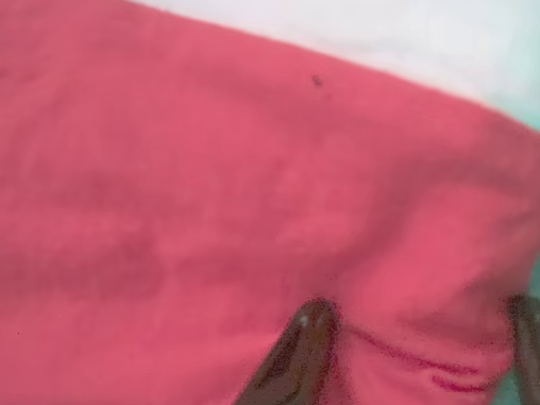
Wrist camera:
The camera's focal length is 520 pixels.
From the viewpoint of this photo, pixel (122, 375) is 99 millimeters away.
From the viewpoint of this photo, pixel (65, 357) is 104 millimeters away.
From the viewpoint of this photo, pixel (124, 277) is 105 millimeters away.
